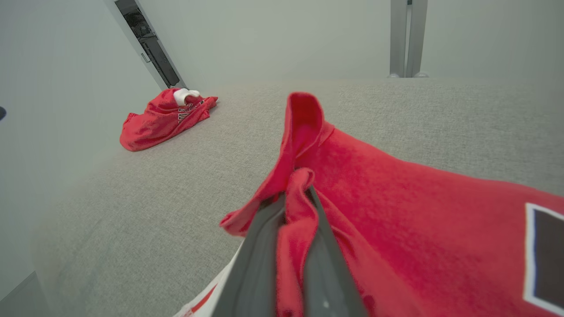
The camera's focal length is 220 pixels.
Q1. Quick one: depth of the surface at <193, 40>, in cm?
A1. 91.0

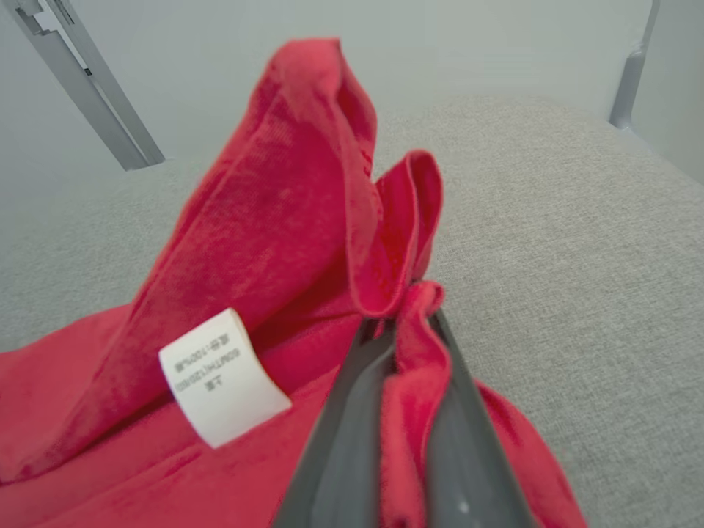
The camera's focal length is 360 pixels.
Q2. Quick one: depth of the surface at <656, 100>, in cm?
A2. 70.2

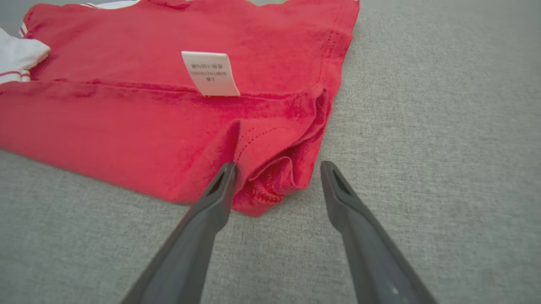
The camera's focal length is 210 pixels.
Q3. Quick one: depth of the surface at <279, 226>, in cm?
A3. 10.9

